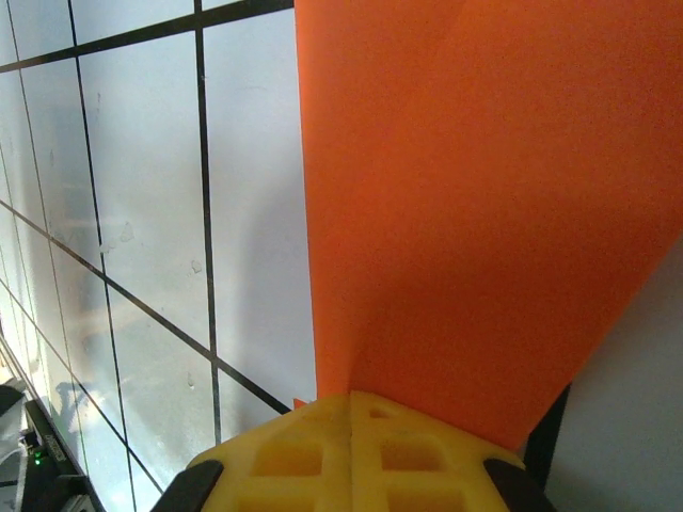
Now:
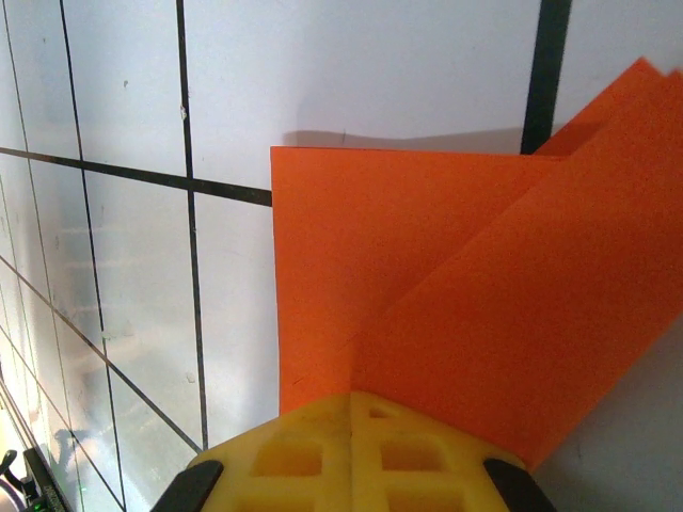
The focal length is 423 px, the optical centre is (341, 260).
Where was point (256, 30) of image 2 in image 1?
out of view
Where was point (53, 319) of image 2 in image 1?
[50, 251]
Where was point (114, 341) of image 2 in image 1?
[112, 254]
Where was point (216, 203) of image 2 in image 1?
[228, 32]
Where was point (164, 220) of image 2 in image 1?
[168, 81]
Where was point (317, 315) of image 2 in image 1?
[358, 120]
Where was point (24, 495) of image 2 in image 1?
[25, 445]
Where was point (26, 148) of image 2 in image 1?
[17, 57]
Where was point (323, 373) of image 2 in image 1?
[364, 198]
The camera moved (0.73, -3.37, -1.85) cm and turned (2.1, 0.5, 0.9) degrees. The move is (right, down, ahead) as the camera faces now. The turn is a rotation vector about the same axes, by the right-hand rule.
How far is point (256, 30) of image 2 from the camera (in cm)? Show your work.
In image 1: out of view, so can't triangulate
Estimated depth: about 9.6 cm
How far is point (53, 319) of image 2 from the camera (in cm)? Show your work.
In image 1: (50, 251)
Lens distortion: small
Corrected for the turn = (50, 251) rotated by (-2.1, -0.5, -0.9) degrees = (45, 271)
Parallax in y = 271 - 319 = -48 px
Pixels from centre = 271 - 260 = 11 px
Depth = (focal length * move down - pixels from centre * move ahead) / parallax = (423 * (-3.37) - 11 * (-1.85)) / (-48) = (-1425.51 - (-20.35)) / (-48) = -1405.16 / (-48) = 29.3 cm
